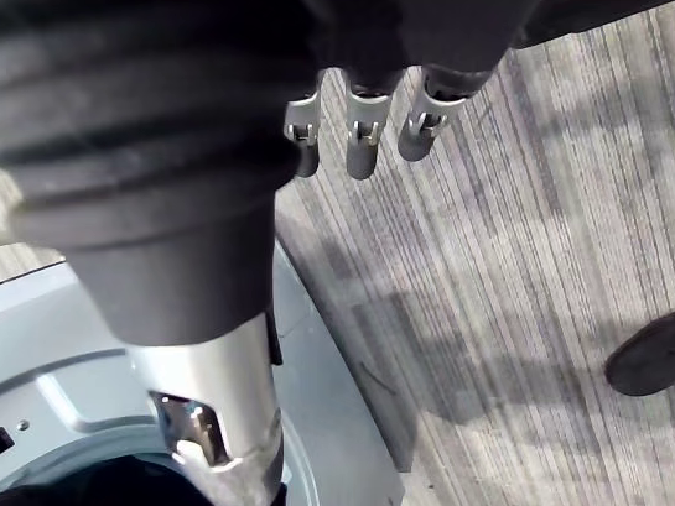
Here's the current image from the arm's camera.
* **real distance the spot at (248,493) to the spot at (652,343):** 501 mm
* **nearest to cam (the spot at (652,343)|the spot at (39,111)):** The spot at (39,111)
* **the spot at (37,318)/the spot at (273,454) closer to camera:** The spot at (273,454)
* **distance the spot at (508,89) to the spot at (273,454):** 429 mm
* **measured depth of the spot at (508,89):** 404 mm
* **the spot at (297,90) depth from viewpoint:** 64 mm
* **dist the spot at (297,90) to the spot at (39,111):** 37 mm
